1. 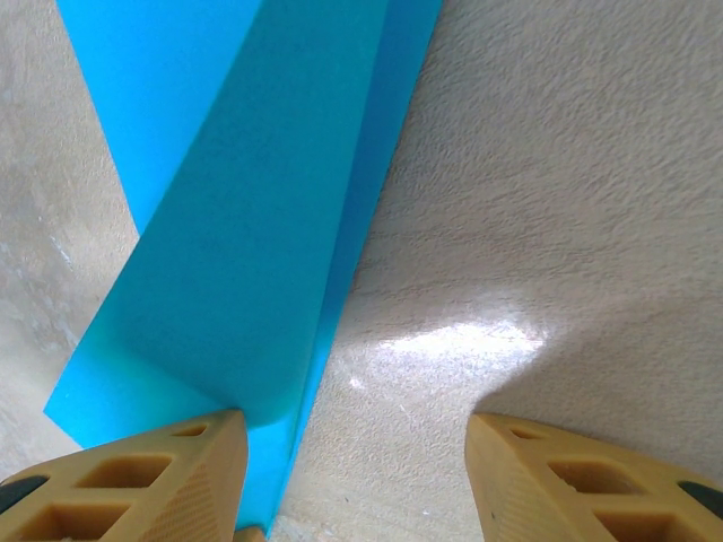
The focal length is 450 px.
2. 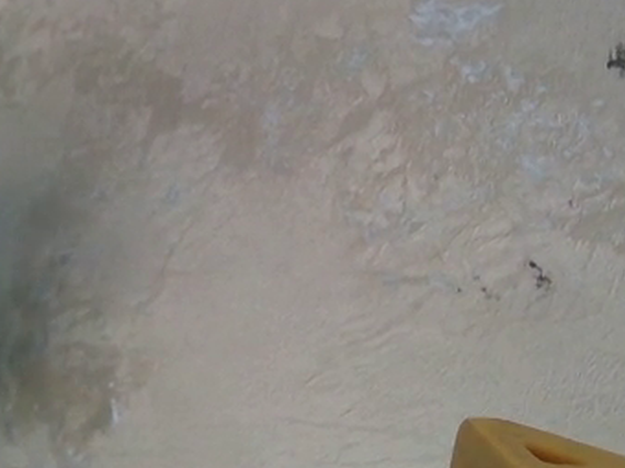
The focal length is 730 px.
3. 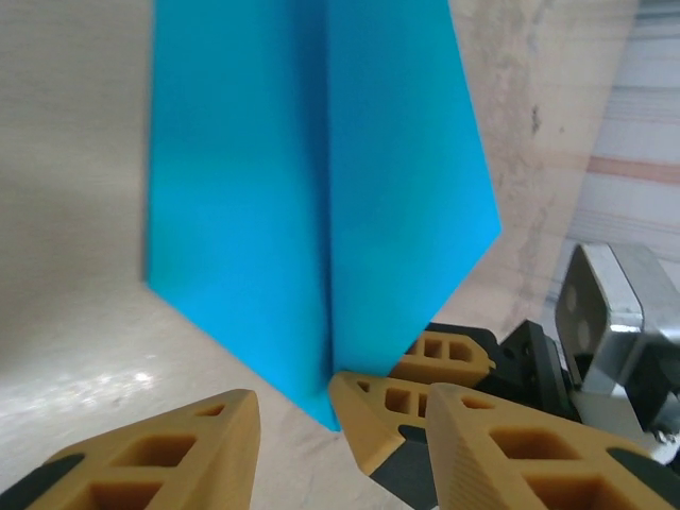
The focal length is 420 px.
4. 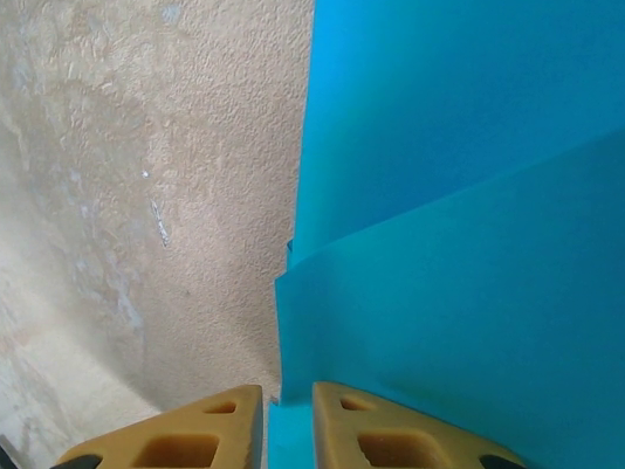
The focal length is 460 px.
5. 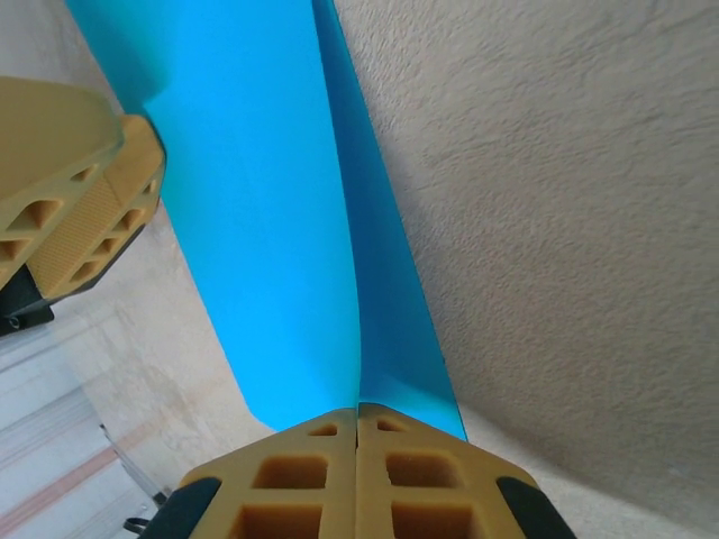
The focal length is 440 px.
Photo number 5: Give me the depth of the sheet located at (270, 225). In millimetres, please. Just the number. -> 110
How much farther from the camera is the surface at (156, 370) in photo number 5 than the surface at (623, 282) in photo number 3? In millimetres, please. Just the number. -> 134
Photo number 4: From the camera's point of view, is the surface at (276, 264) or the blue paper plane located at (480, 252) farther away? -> surface at (276, 264)
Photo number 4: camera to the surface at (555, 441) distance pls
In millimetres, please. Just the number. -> 66
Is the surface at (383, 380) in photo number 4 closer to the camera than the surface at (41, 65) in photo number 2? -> yep
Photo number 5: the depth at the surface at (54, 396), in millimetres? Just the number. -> 621
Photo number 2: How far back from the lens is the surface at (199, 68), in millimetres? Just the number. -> 321
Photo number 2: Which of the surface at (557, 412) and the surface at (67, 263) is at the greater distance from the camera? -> surface at (67, 263)
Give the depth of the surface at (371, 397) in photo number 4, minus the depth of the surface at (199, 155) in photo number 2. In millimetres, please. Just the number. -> -229
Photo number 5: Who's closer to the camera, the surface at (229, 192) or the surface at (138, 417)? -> surface at (229, 192)
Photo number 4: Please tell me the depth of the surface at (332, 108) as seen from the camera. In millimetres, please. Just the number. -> 68
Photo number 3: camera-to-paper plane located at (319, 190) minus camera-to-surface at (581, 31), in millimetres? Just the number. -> -232
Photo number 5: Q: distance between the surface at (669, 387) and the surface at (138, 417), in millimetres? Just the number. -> 416
